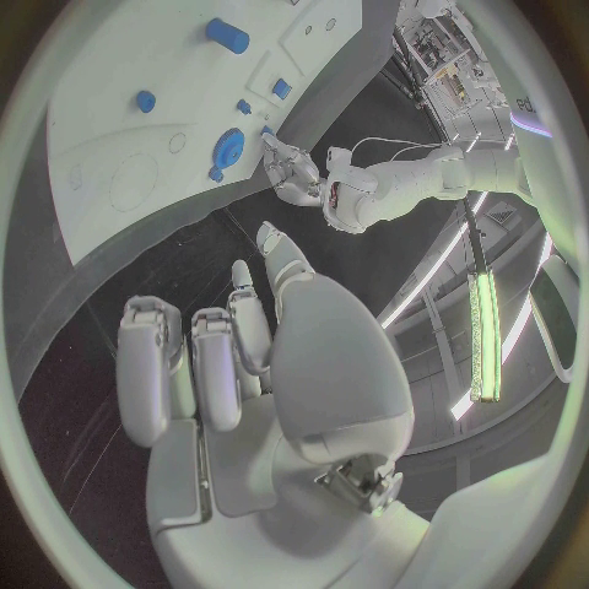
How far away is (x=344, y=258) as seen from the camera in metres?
1.122

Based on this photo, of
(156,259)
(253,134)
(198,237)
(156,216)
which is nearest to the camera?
(156,216)

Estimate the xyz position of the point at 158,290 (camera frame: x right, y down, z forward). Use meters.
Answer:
(-0.563, -0.014, 0.581)

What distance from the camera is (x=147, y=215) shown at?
0.171 meters

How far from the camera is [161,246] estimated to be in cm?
58.7

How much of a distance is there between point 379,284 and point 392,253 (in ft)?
0.705

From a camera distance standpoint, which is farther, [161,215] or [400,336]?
[400,336]

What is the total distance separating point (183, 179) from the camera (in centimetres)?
19.3

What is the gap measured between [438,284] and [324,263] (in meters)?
3.179

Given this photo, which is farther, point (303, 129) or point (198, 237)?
point (198, 237)

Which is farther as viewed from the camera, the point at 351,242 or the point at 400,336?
the point at 400,336

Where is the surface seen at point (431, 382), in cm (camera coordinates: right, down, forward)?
(226.6, 112.8, 192.8)

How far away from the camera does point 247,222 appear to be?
919 mm

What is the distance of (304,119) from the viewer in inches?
14.04

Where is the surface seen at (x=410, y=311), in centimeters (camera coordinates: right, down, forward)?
(238.2, 26.4, 275.3)

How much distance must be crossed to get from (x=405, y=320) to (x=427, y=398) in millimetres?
1258

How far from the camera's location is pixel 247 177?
0.376 metres

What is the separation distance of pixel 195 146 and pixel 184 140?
2.6 cm

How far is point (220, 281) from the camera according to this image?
0.788 metres

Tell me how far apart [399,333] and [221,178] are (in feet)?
10.997

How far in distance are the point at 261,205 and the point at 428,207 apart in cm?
128.8

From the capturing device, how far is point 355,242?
108.5 centimetres

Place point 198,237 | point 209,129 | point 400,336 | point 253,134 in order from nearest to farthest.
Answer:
1. point 209,129
2. point 253,134
3. point 198,237
4. point 400,336
